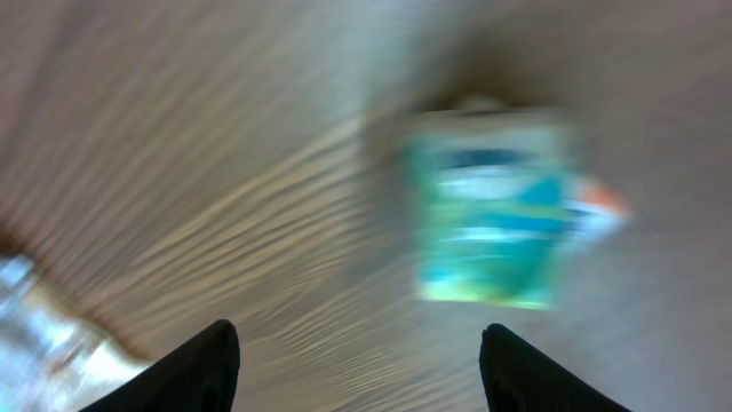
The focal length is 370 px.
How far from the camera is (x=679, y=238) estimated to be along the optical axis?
0.570 feet

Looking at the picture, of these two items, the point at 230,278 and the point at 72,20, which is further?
the point at 230,278

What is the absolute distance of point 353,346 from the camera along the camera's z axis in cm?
23.8

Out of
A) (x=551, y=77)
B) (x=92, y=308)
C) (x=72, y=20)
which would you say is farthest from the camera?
(x=92, y=308)

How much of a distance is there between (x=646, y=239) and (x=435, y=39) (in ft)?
0.454

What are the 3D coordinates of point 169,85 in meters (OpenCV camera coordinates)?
(-0.097, -0.060, 0.186)

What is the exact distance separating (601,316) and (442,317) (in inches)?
3.32

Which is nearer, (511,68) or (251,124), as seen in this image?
(511,68)

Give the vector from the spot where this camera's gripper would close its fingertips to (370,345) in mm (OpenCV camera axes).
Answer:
(5, 54, 141)

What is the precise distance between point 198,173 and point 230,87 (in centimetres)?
5.3

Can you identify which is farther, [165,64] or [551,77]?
[165,64]

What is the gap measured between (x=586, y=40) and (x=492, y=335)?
0.421 feet

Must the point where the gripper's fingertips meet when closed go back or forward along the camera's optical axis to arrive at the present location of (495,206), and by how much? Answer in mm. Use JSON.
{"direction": "forward", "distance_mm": 42}

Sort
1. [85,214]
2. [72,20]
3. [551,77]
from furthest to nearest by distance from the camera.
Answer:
[85,214] > [72,20] > [551,77]

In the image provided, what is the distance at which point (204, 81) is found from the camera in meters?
0.182

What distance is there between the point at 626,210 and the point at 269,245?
0.606 feet

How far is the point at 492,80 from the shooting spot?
0.160 meters

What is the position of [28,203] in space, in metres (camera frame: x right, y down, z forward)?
(-0.215, -0.001, 0.236)

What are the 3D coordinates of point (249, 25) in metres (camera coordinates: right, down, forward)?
(-0.051, -0.081, 0.168)

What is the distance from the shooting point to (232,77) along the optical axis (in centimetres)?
17.9

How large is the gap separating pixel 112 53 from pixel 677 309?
315 mm

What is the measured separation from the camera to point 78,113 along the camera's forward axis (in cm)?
20.2

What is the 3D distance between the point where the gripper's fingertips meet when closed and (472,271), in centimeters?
7.0

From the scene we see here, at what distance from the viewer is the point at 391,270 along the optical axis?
8.23 inches

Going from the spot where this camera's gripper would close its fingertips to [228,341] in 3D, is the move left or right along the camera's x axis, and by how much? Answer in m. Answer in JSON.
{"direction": "left", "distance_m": 0.032}

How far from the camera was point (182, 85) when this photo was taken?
0.606 feet

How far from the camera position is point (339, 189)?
0.636 ft
